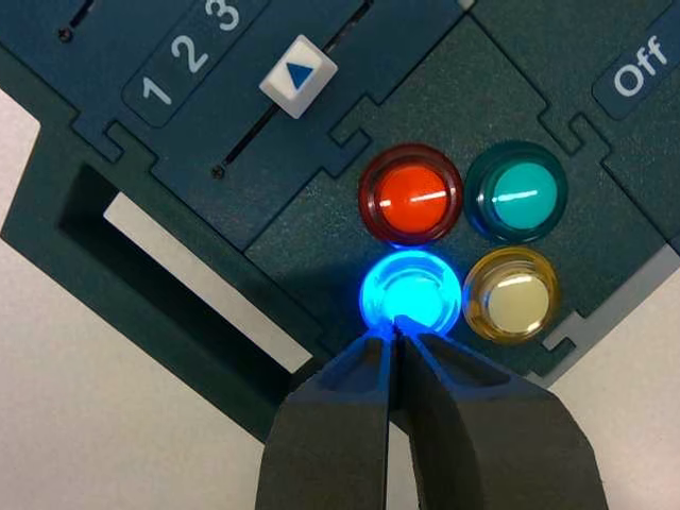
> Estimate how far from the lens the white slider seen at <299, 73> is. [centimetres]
Around 12.4 centimetres.
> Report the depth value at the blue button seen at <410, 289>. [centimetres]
Around 14.3 centimetres.
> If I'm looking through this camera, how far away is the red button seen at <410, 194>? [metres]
It's about 0.137 metres away.
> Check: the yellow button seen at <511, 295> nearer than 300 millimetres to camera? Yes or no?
Yes.
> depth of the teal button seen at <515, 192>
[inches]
I'd estimate 5.4 inches.
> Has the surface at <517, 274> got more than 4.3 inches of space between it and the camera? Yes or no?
Yes.
